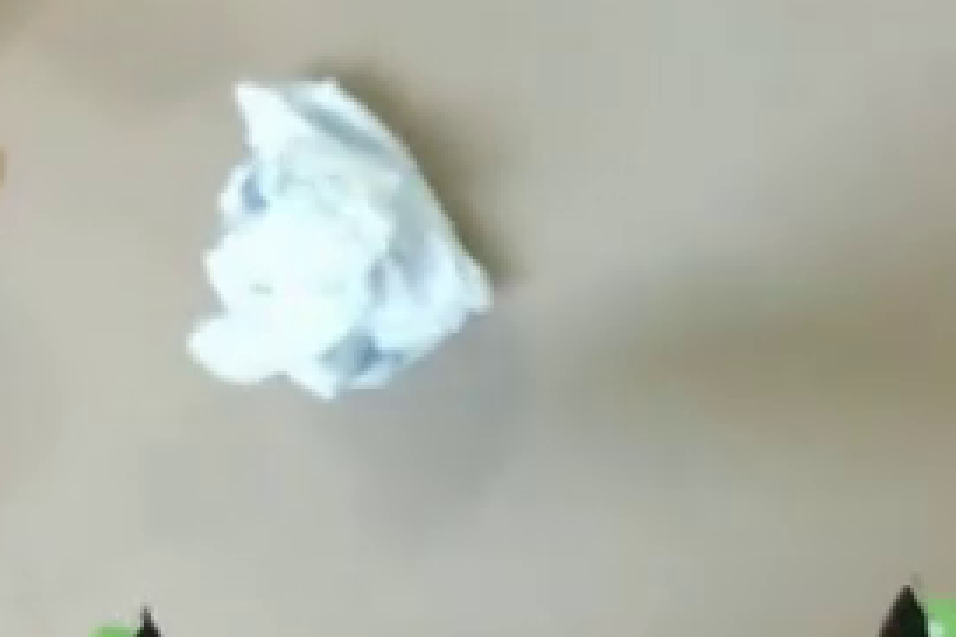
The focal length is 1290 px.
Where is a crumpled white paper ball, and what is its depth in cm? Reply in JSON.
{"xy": [330, 239], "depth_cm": 20.8}
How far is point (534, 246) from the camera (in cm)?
23.8
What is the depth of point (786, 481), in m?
0.23
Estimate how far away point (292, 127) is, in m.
0.23
